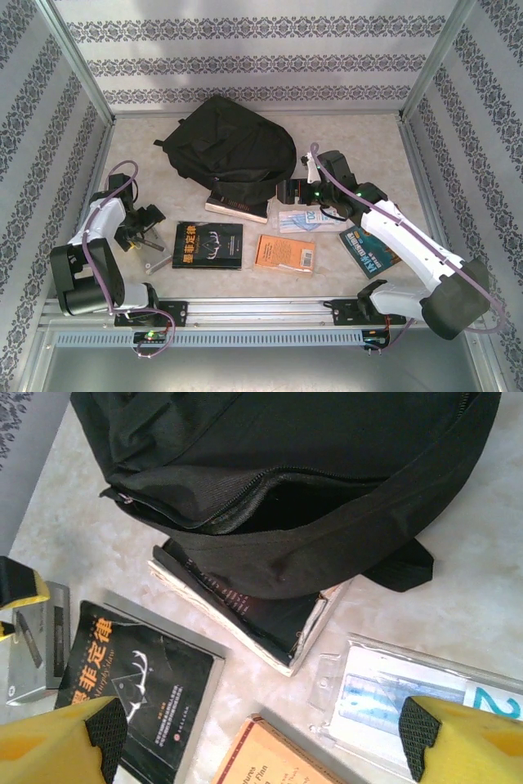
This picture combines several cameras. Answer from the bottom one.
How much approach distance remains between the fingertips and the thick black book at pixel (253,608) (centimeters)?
19.5
